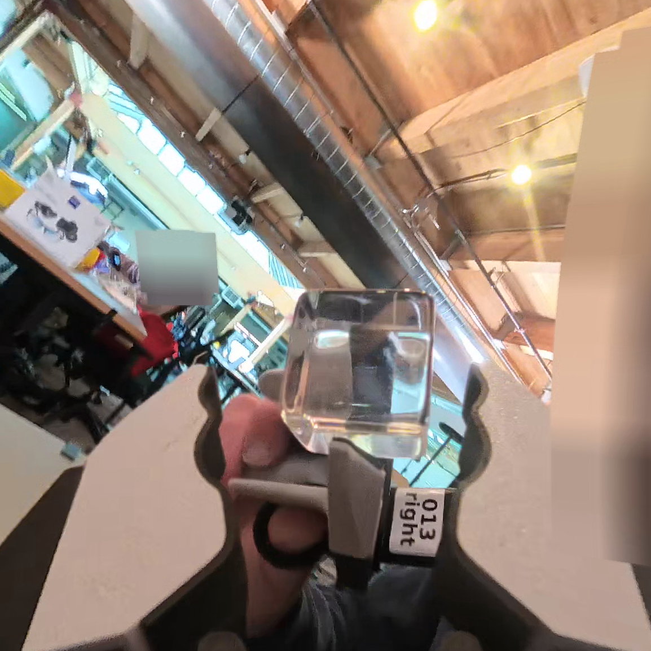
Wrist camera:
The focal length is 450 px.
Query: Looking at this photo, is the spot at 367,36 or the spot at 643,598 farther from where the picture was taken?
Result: the spot at 367,36
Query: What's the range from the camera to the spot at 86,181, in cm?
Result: 342cm
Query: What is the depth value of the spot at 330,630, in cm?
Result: 33cm
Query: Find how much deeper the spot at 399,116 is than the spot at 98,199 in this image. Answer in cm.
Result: 77cm
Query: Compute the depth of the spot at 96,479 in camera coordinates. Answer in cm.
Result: 8cm
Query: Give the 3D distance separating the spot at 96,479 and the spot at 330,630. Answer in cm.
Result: 33cm
